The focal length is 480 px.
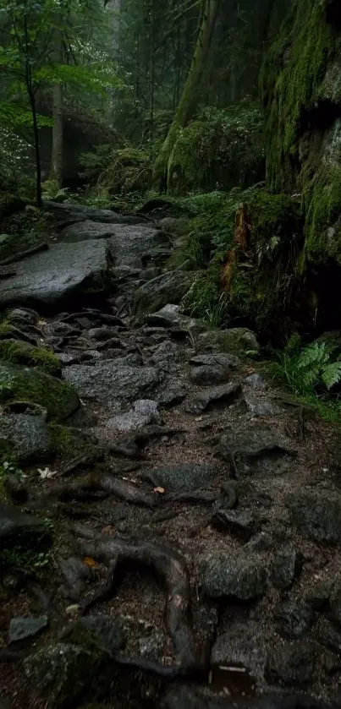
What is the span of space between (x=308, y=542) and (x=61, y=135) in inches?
729

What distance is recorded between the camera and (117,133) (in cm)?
2206

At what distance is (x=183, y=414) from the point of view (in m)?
4.69

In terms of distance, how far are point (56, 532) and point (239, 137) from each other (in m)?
11.9

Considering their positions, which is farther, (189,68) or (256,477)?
(189,68)

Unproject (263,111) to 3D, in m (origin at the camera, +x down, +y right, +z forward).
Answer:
(-4.32, 1.65, 8.44)

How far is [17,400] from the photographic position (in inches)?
156

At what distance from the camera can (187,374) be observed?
543 cm

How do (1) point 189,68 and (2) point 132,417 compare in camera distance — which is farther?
(1) point 189,68

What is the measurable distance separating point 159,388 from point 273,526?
2325mm

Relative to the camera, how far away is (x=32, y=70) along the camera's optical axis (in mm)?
10609

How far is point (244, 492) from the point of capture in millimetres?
3348

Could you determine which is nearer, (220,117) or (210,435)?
(210,435)

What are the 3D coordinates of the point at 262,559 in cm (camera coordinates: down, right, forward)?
(118, 53, 273)

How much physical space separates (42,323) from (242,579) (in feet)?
17.5

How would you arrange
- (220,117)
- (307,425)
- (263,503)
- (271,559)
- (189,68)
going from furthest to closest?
1. (189,68)
2. (220,117)
3. (307,425)
4. (263,503)
5. (271,559)

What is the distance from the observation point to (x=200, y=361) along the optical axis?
18.2ft

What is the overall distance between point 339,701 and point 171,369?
3872mm

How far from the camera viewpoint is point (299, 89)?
19.3 feet

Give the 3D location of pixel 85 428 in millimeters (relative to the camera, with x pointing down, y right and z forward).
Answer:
(655, -752, 4188)

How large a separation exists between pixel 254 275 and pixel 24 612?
505 centimetres

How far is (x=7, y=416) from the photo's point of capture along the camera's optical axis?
3660 millimetres

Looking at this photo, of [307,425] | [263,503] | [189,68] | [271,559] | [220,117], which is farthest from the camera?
[189,68]
